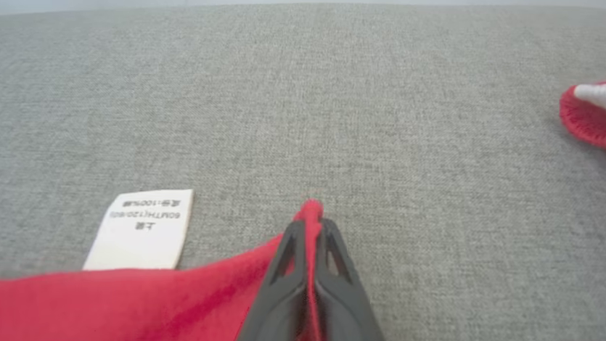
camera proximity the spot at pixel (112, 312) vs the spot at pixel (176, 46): the spot at pixel (112, 312)
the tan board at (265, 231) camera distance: tan board not found
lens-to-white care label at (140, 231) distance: 0.118 m
